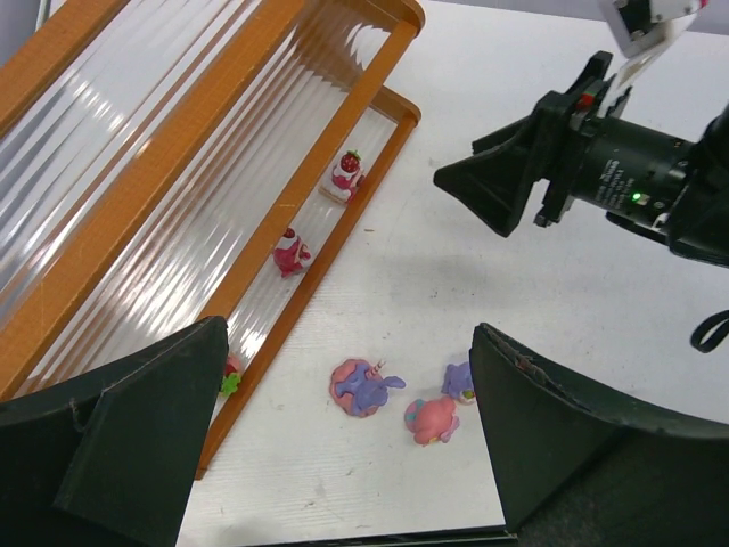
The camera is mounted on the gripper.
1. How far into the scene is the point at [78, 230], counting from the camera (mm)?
Depth: 223 mm.
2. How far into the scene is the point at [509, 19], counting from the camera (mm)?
Depth: 664 mm.
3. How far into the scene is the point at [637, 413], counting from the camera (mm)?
Depth: 75 mm.
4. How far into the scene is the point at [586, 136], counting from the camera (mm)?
Depth: 270 mm.
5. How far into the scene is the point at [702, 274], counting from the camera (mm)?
Depth: 619 mm.
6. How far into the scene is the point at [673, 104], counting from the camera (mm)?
Depth: 680 mm.
